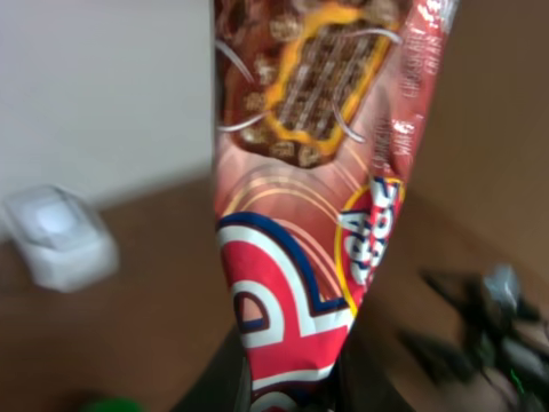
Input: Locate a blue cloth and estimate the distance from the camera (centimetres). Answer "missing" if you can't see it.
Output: missing
